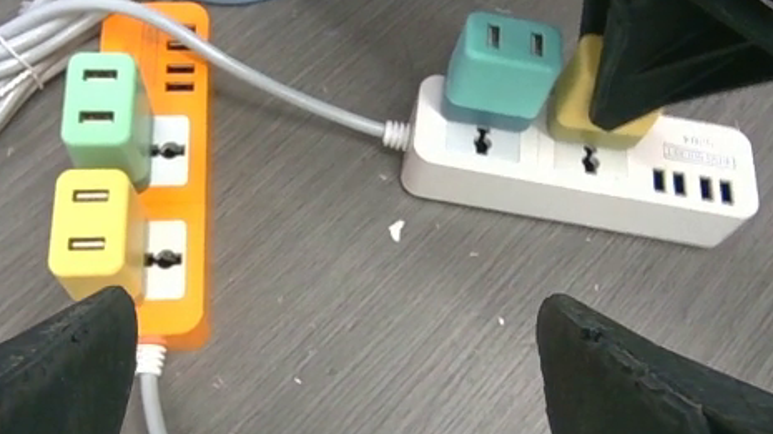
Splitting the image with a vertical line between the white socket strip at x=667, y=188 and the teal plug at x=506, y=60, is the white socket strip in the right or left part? Right.
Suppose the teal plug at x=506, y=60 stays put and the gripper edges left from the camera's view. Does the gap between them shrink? No.
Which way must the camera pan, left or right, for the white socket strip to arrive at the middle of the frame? Right.
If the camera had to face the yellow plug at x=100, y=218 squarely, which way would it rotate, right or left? Left.
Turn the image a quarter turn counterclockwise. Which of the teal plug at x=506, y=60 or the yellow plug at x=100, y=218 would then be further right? The yellow plug.
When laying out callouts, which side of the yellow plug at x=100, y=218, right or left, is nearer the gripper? Right.
